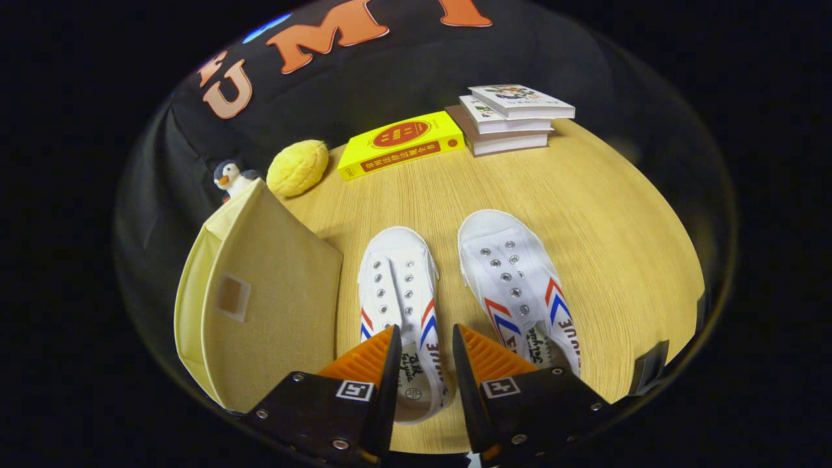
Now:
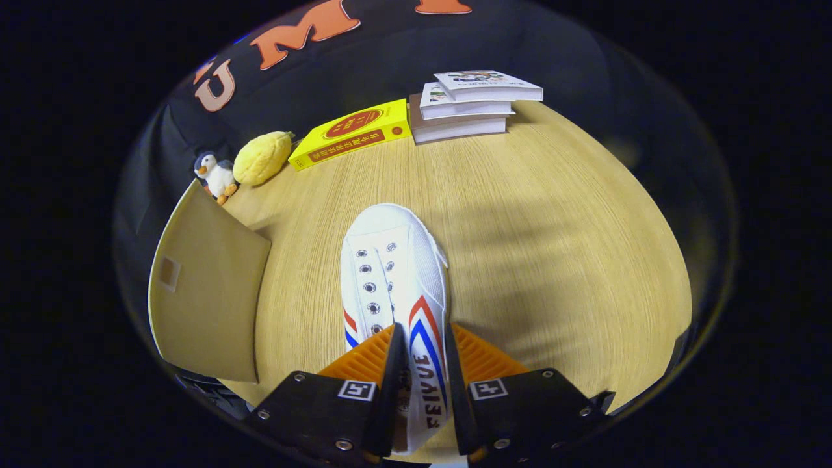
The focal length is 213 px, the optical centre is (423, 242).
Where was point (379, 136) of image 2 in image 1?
[436, 148]
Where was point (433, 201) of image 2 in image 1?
[513, 207]
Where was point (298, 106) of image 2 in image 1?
[325, 115]
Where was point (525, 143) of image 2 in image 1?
[566, 156]
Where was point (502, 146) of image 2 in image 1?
[549, 159]
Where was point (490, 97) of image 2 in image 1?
[535, 115]
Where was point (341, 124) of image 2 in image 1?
[387, 134]
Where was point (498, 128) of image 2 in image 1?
[541, 142]
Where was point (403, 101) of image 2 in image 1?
[444, 113]
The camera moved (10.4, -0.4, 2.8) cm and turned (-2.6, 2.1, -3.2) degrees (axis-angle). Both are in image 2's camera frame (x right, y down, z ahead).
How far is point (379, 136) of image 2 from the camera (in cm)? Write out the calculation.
Same point in image 1: (436, 148)
Lens distortion: too large to triangulate
Depth ~ 35.0 cm
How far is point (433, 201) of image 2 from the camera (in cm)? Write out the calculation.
Same point in image 1: (513, 207)
Lens distortion: too large to triangulate
Depth ~ 23.9 cm
